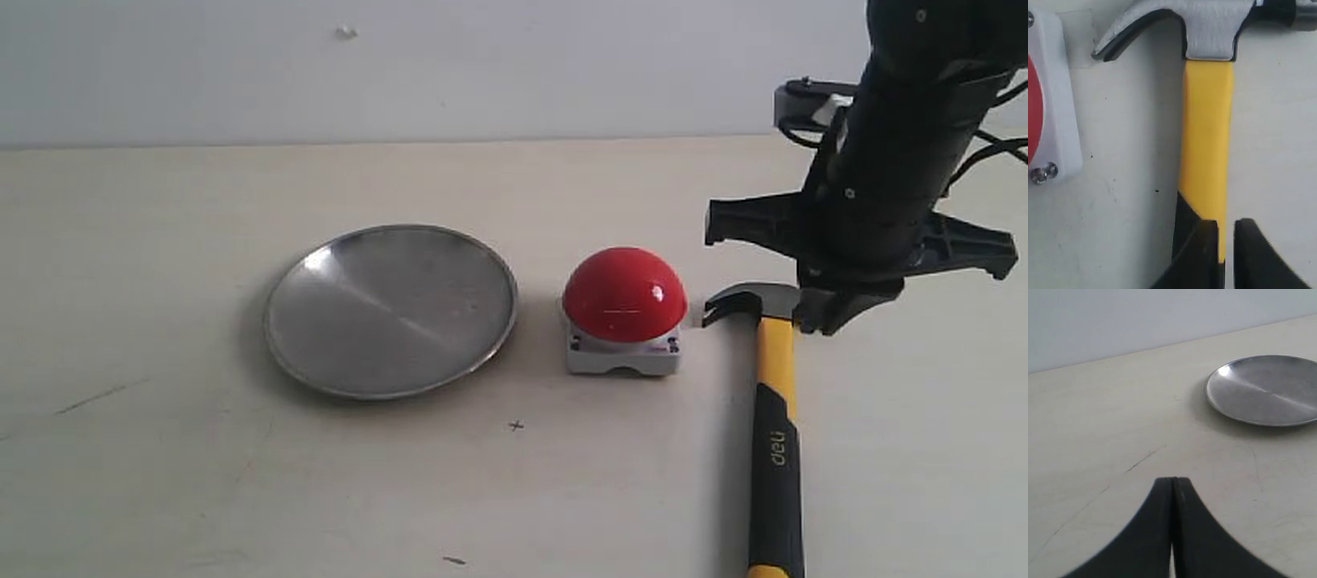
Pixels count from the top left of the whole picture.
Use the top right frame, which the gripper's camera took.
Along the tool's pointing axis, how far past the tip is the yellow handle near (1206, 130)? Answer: about 70 millimeters
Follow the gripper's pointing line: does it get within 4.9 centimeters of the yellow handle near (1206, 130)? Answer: yes
